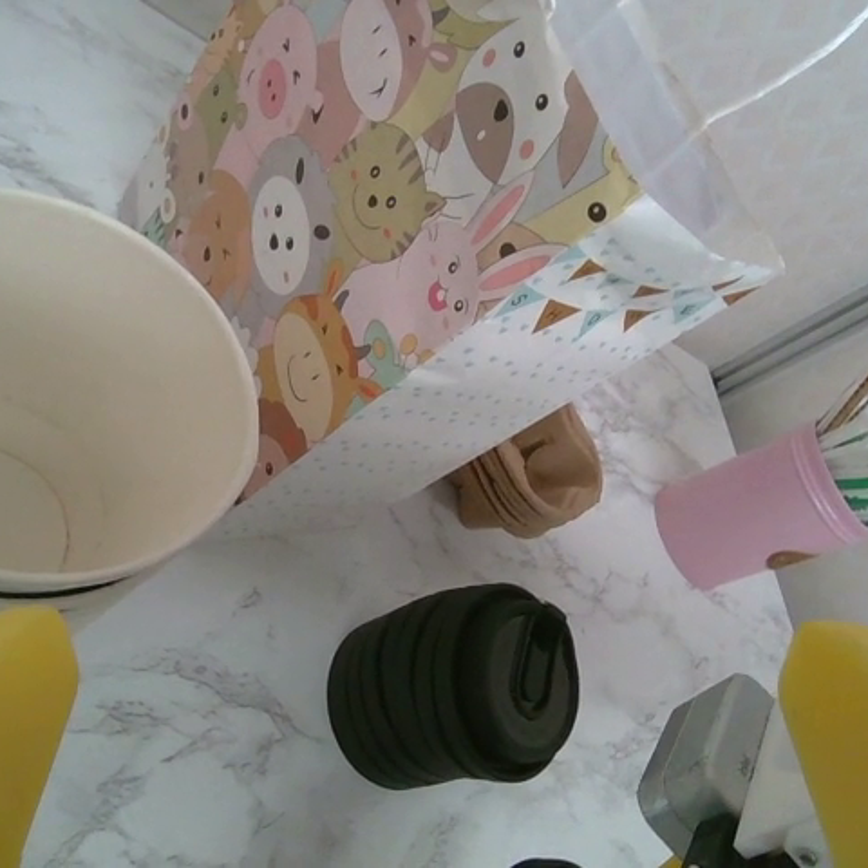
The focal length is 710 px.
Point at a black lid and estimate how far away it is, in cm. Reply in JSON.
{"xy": [516, 659], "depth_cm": 31.8}
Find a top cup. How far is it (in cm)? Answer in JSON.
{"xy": [53, 393], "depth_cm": 19.6}
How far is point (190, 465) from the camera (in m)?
0.177
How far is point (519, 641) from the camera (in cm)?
32.3
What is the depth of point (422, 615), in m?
0.336
